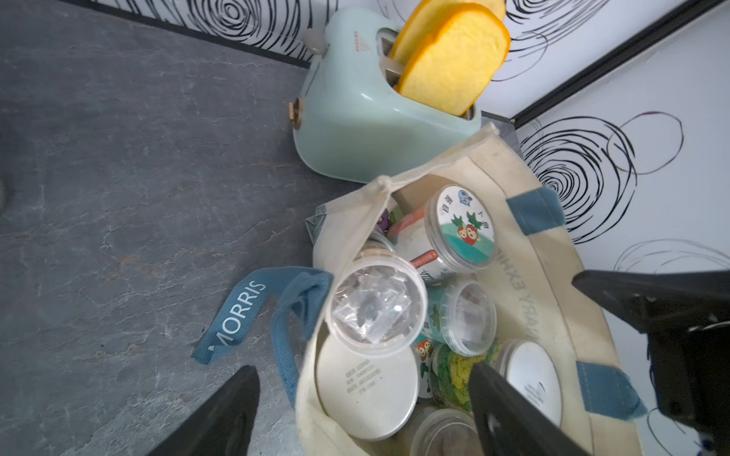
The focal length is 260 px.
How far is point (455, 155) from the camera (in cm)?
20.9
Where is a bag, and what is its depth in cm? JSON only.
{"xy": [546, 312], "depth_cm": 25.9}
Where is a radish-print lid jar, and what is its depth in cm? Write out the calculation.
Position in the image: (442, 236)
Edges: (422, 206), (472, 271)
Apparent span = √((472 - 422)² + (271 - 206)²) = 82 px
True span ≈ 7.3 cm
Distance from the camera = focal length × true span / apparent span = 260 × 7.3 / 82 = 23.1 cm
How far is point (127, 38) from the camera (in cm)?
31.1
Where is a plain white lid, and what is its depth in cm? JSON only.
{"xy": [371, 415], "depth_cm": 19.1}
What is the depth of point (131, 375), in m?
0.24
